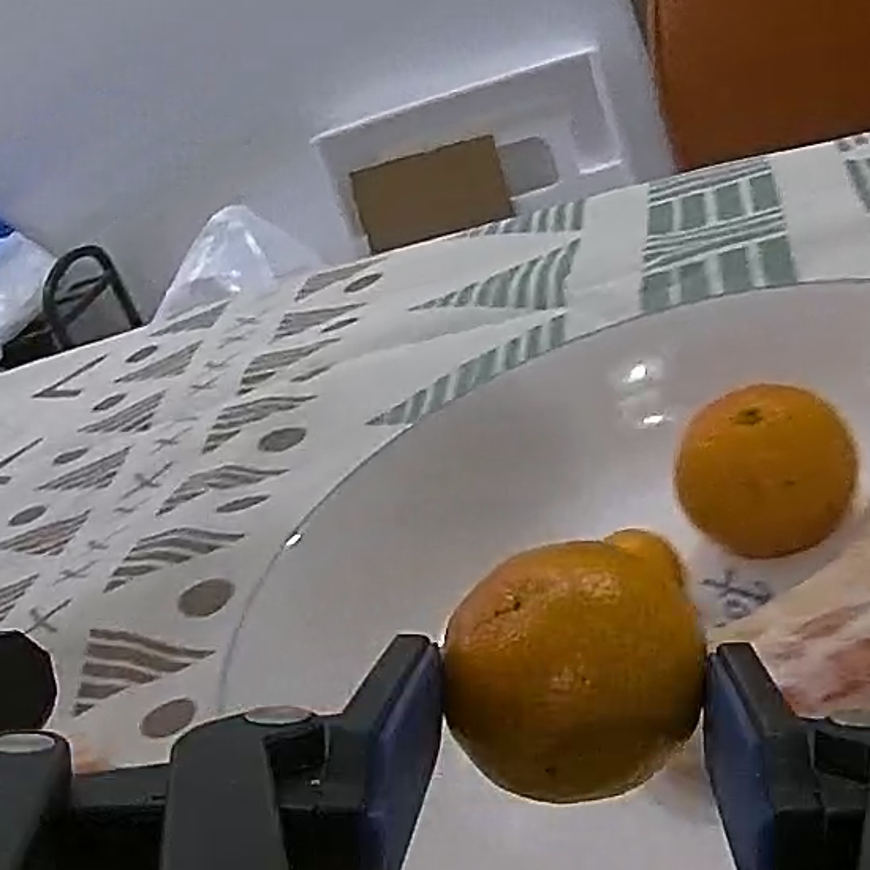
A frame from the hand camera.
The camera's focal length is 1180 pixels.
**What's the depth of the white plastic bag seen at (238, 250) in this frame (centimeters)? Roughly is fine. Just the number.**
172

